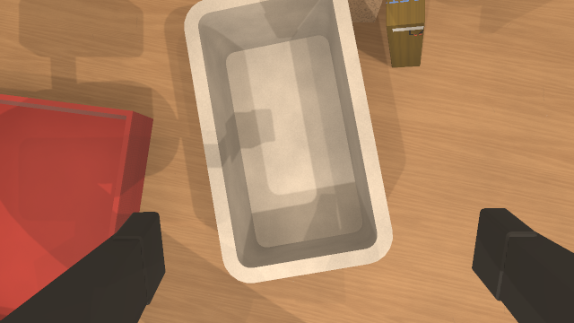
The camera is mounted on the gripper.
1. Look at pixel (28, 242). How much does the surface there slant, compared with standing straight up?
Roughly 90 deg.
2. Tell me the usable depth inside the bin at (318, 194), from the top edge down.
Roughly 3 inches.
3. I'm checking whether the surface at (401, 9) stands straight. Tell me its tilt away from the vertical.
Roughly 78 deg.
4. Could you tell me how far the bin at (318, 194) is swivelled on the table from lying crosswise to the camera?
Roughly 80 deg.
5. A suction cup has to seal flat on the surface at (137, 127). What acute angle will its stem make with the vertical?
Roughly 90 deg.
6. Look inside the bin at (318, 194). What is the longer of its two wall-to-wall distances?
Roughly 6 inches.
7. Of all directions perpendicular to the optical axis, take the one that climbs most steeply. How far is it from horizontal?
Roughly 5 deg.
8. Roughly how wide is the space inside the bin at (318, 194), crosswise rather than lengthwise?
Roughly 3 inches.
